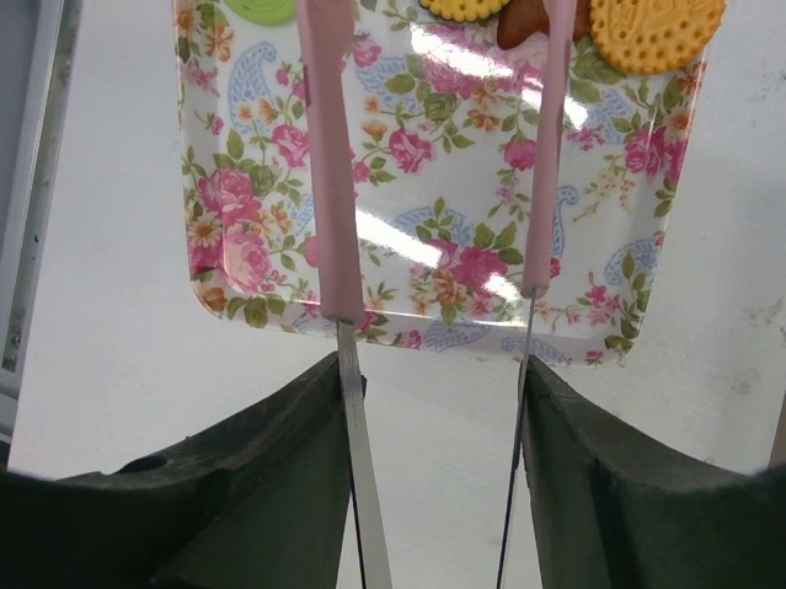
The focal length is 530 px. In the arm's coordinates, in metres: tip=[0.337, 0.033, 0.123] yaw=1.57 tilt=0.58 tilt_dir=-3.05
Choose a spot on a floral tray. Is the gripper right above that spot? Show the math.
Floral tray: at (426, 221)
Going straight down, the gripper lands at: (459, 266)
Gap right in the image: about -0.016 m
Gap up in the image: about 0.022 m
Image right, in the arm's axes = (cos(yaw), sin(yaw)) = (cos(1.57), sin(1.57)) = (0.001, 1.000)
Image up, in the arm's axes = (-sin(yaw), cos(yaw)) = (-1.000, 0.001)
Move = gap right * image right + gap up * image up = -0.016 * (0.001, 1.000) + 0.022 * (-1.000, 0.001) = (-0.022, -0.016) m
Target = tip + move = (0.337, 0.033) + (-0.022, -0.016) = (0.315, 0.017) m
Distance to move = sqrt((-0.022)^2 + (-0.016)^2) = 0.027 m
Lined up (within 0.02 m)? 0.027 >= 0.02, so no
